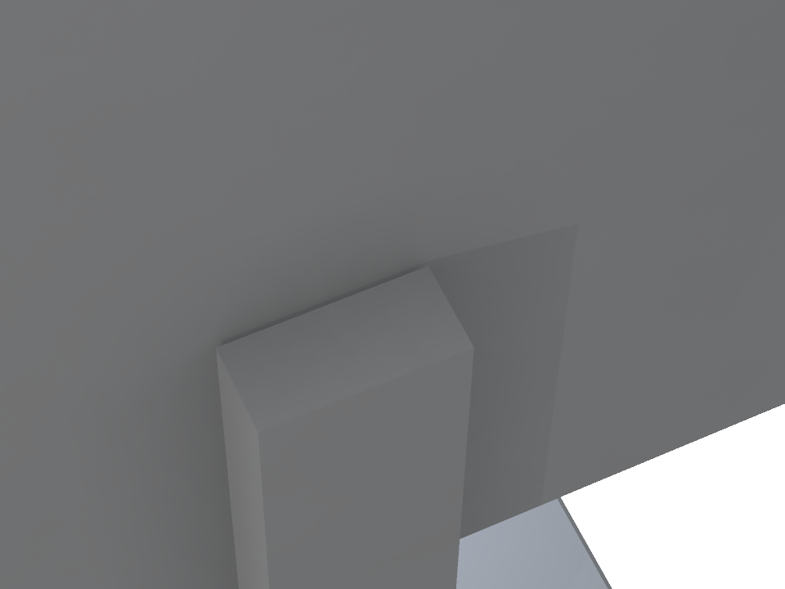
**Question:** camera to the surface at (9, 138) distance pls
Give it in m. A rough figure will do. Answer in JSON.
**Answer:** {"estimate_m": 0.49}

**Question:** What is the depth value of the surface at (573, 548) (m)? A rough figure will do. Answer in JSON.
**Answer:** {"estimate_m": 0.85}

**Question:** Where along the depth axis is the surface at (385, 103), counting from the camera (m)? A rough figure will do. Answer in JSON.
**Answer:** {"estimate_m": 0.53}

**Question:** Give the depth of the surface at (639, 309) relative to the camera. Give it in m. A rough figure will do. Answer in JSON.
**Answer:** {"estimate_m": 0.66}

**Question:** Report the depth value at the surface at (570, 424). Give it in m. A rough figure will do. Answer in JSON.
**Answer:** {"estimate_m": 0.70}

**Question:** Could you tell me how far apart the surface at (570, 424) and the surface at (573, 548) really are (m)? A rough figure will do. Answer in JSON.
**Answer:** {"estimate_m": 0.16}

